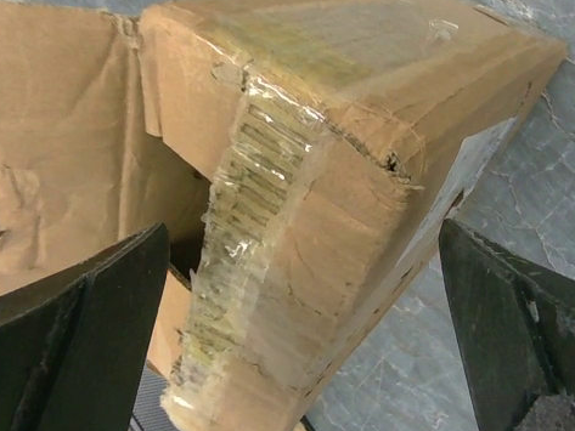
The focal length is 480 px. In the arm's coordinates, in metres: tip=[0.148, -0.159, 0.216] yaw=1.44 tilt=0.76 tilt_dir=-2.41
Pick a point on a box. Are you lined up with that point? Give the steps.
Box: pixel (320, 122)
Spot straight below the gripper: (304, 232)
Error right in the picture ≈ 0.010 m
Error up in the picture ≈ 0.040 m
Picture right, in the arm's axes = (cos(yaw), sin(yaw)) = (cos(1.44), sin(1.44)) = (0.130, 0.991)
Picture up, in the arm's axes = (-sin(yaw), cos(yaw)) = (-0.991, 0.130)
Move = error right * picture right + error up * picture up = 0.010 * (0.130, 0.991) + 0.040 * (-0.991, 0.130) = (-0.038, 0.015) m
New position = tip + move = (0.148, -0.159) + (-0.038, 0.015) = (0.110, -0.144) m
Length of the move = sqrt((-0.038)^2 + 0.015^2) = 0.041 m
Lined up (within 0.02 m)? 0.041 >= 0.02, so no
